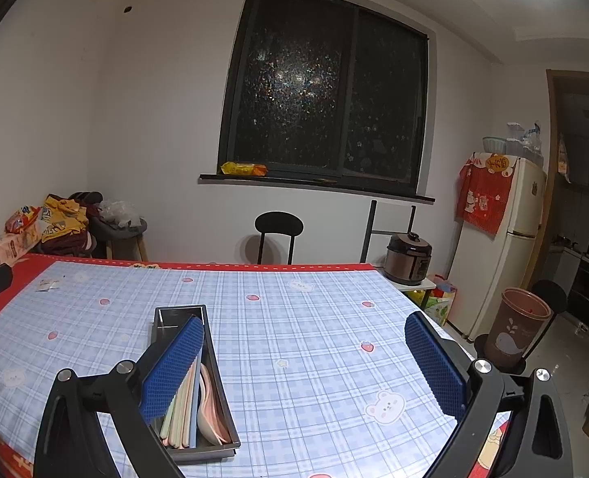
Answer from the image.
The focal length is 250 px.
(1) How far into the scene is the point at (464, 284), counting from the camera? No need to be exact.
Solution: Around 61in.
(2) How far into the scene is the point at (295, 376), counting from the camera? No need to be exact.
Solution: Around 13in.
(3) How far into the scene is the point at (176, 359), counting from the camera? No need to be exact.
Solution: Around 3in.
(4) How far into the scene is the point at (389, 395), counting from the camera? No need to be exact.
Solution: Around 12in.
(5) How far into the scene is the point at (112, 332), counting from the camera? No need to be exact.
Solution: Around 14in.
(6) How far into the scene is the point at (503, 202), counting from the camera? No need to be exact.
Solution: Around 47in.
